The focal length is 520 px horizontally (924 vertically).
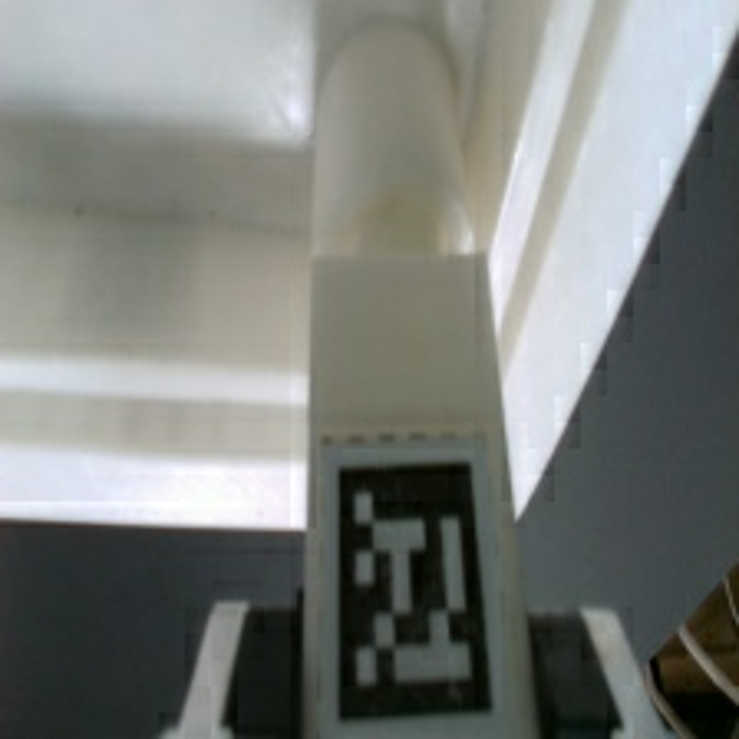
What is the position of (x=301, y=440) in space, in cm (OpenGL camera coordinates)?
(-1.7, -1.0, -12.4)

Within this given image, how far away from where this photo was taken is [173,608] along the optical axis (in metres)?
0.229

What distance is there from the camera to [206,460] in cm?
12.2

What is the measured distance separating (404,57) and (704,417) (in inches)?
5.86

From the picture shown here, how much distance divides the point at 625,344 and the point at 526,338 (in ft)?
0.219

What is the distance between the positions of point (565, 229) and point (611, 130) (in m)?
0.014

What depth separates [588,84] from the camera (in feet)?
0.305

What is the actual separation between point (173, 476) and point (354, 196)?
0.062 metres

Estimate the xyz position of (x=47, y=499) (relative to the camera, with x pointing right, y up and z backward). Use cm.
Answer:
(-7.8, -1.8, -12.5)

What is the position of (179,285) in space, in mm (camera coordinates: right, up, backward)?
(-44, 10, -117)

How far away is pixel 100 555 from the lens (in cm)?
20.3

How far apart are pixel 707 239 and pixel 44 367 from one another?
0.559ft

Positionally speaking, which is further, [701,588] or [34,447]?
[701,588]

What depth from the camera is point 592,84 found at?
9.3cm

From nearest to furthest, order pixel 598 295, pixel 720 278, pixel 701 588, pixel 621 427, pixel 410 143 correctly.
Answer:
pixel 410 143 → pixel 598 295 → pixel 720 278 → pixel 621 427 → pixel 701 588

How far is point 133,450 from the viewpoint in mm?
120

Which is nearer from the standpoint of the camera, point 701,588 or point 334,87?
point 334,87

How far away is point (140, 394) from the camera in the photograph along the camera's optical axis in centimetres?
11.5

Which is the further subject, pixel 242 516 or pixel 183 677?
pixel 183 677

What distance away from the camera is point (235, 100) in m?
0.116

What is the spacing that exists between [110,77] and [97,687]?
0.213 meters

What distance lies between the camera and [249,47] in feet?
0.367

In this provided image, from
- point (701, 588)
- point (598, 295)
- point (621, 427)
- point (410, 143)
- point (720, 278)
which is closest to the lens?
point (410, 143)
